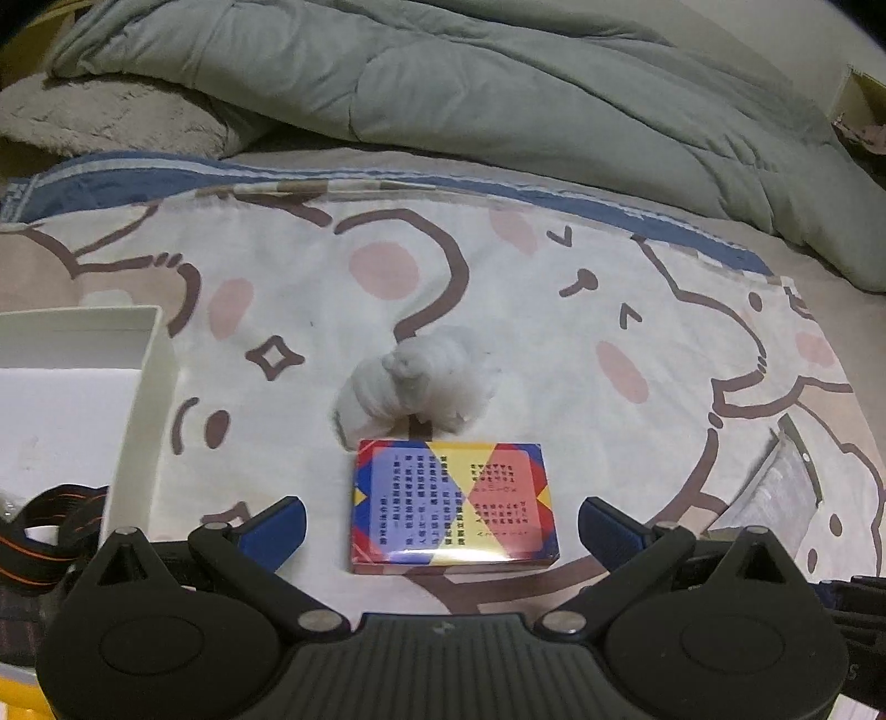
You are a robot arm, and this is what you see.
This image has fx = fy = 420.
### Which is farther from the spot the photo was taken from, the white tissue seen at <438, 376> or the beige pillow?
beige pillow

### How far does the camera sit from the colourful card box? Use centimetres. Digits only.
17.8

